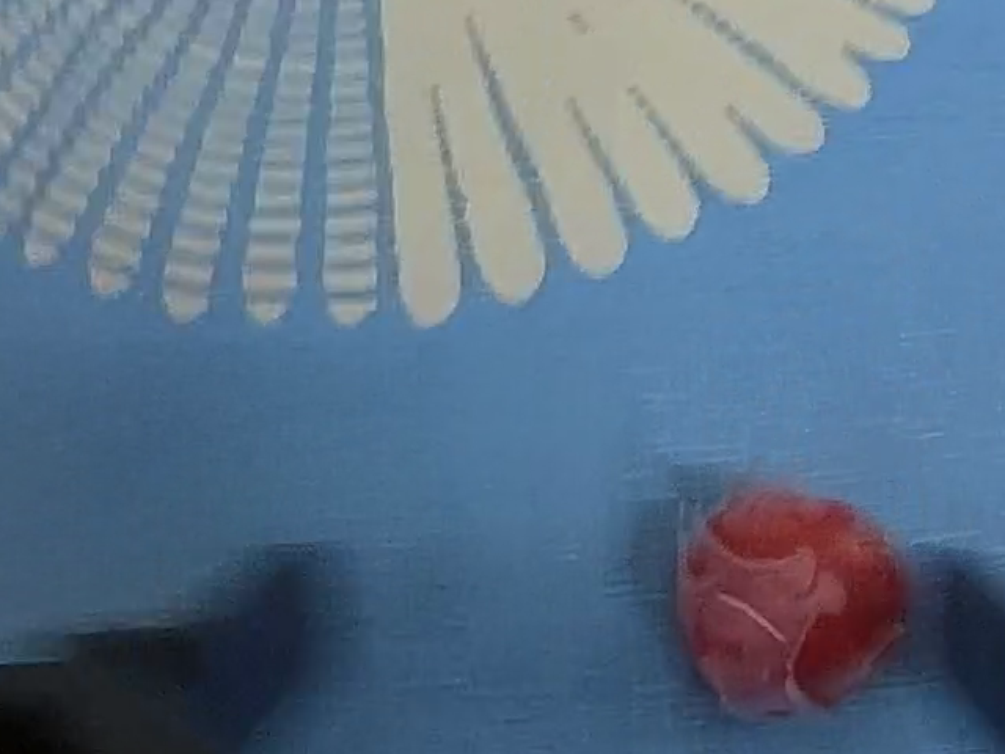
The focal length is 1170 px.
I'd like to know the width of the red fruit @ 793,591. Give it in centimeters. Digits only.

3.1

